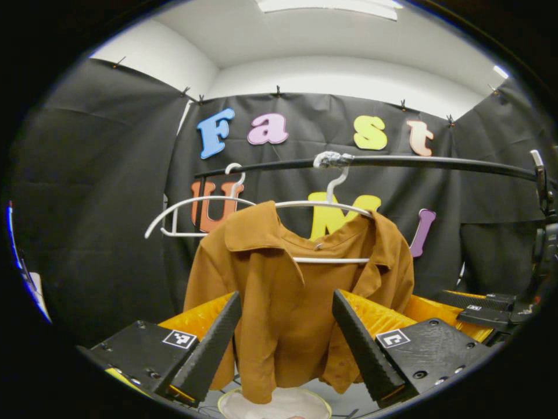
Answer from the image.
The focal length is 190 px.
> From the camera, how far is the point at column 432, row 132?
About 609 millimetres
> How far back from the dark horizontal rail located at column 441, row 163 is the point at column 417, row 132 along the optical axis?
About 481 millimetres
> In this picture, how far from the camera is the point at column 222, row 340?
About 83 millimetres
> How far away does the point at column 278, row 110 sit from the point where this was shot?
About 861 millimetres
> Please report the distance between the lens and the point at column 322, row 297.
About 247 millimetres
